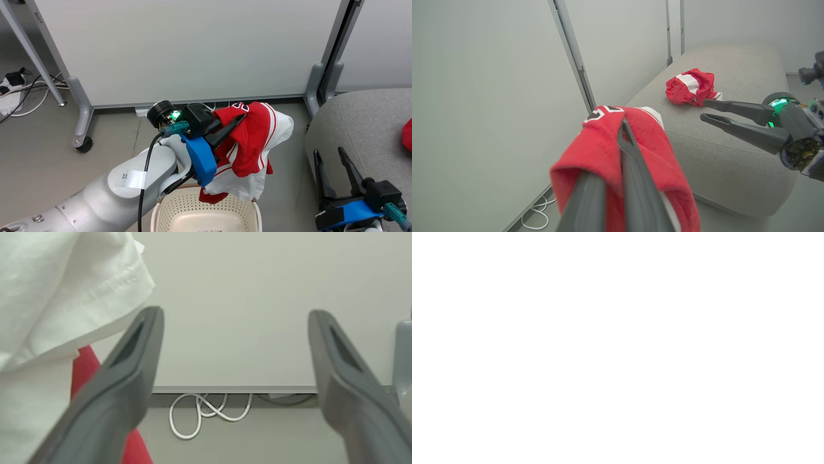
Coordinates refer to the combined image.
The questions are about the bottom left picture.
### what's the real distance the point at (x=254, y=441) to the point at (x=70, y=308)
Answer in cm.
~73 cm

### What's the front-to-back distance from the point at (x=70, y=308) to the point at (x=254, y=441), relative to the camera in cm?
~67 cm

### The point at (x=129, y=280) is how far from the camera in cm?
~15 cm

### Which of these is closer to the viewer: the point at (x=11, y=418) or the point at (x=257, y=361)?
The point at (x=11, y=418)

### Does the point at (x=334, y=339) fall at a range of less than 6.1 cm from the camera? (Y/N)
N

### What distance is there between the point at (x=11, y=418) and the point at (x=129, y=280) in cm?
~8 cm

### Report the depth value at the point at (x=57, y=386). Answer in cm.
~17 cm

